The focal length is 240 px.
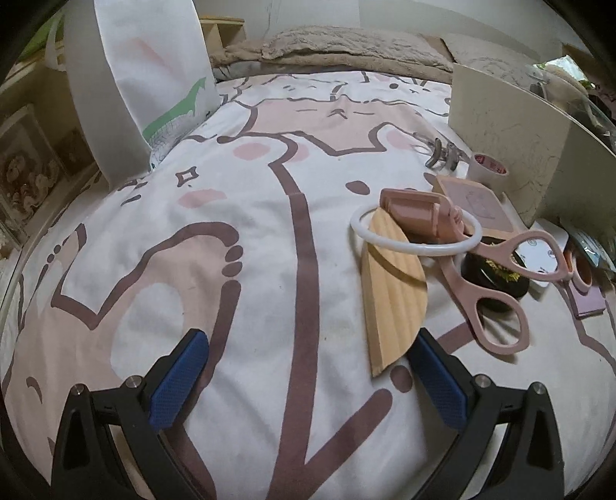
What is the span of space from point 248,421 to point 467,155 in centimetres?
33.4

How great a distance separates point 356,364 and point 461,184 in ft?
0.572

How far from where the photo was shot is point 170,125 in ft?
0.735

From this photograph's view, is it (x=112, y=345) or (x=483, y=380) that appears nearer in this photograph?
(x=483, y=380)

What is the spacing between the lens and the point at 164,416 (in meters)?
0.059

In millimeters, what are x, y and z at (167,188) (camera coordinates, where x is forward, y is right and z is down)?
(190, -132, -72)

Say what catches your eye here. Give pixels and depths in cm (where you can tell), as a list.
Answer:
- printed bedspread [270,231]: 14.6 cm
- pink scissors [497,295]: 9.4 cm
- shoe box [504,153]
- white tote bag [150,69]

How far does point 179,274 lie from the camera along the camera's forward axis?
127 mm

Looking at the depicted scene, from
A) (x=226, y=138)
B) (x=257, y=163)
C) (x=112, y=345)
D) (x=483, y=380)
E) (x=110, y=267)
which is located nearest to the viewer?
(x=483, y=380)

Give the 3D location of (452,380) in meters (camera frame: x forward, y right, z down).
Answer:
(0.065, 0.053, 0.042)

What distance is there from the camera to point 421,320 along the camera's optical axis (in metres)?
0.095

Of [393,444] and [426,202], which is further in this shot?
[426,202]

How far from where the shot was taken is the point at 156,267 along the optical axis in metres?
0.131

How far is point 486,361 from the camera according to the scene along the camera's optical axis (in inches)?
3.37

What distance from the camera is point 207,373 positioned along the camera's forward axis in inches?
3.62

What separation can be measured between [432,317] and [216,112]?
0.431 metres

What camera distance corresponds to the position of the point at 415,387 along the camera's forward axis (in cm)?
8.4

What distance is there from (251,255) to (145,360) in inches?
3.35
